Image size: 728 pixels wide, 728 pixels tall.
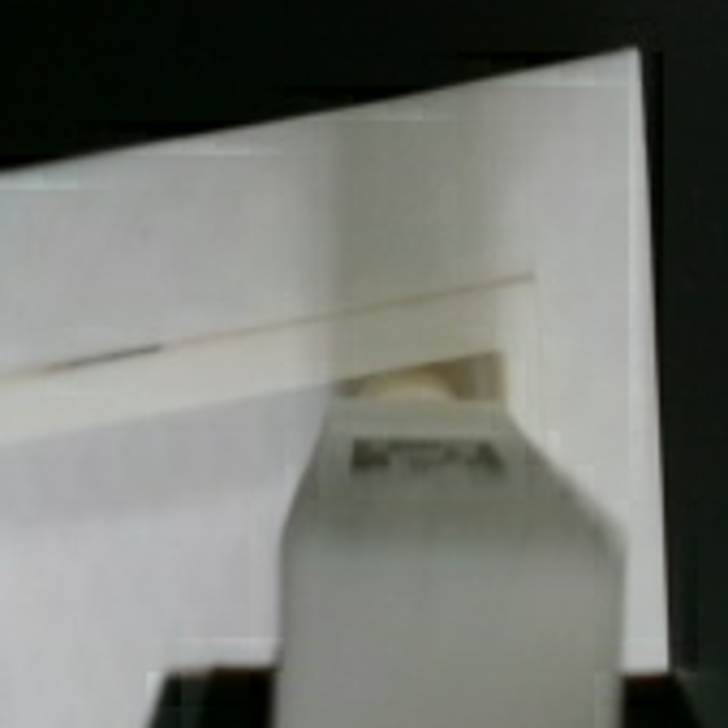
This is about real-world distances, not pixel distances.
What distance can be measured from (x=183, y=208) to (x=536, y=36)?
0.078 m

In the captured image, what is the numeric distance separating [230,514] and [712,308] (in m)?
0.112

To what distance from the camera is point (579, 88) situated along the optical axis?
12.2 cm

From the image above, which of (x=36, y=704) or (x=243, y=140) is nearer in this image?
(x=243, y=140)

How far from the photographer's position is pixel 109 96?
0.501 feet

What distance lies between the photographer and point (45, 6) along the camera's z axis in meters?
0.152

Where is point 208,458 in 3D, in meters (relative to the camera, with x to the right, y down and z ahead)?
(-0.035, 0.012, 0.157)

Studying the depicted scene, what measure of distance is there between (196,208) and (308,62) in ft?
0.120

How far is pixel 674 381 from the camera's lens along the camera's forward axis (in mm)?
151

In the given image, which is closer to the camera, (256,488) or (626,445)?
(626,445)

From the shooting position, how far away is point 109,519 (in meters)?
0.159

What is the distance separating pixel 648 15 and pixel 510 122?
46 mm

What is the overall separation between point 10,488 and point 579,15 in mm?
141

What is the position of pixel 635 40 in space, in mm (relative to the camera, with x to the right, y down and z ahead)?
(59, -40, 147)

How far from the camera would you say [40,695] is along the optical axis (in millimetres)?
162

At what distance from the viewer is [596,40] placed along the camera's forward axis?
14.7 centimetres

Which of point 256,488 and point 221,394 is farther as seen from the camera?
point 256,488

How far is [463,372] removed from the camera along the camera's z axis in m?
0.130

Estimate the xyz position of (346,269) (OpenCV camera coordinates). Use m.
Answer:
(-0.003, -0.010, 0.127)

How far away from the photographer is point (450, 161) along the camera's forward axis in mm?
124

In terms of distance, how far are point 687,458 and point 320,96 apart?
9.4cm
